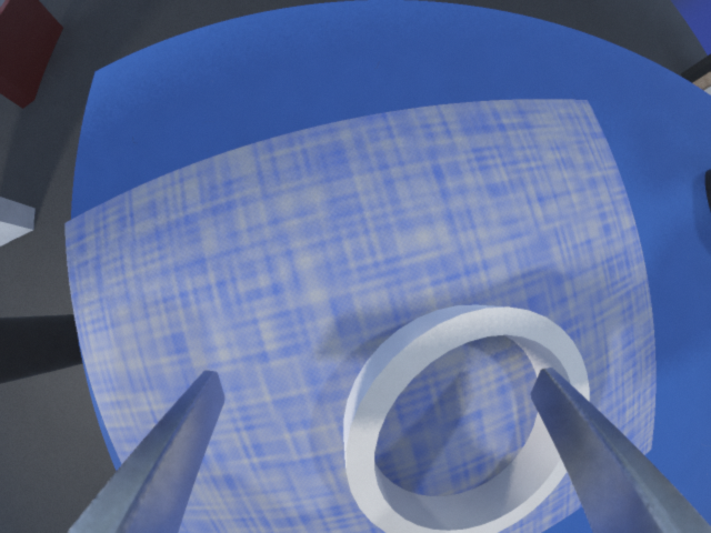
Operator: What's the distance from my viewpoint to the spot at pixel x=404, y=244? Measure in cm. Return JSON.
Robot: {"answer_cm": 11.2}
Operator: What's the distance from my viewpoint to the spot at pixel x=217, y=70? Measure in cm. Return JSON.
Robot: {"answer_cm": 11.5}
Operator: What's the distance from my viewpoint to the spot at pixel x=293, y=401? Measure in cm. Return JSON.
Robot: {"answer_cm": 10.5}
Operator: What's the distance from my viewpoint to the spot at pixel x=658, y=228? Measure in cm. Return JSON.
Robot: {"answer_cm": 12.4}
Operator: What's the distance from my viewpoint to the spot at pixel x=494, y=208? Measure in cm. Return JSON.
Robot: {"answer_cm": 11.6}
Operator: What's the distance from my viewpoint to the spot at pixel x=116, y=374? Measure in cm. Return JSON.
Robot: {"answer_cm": 10.0}
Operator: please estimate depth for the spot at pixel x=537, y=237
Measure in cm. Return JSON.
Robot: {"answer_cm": 11.6}
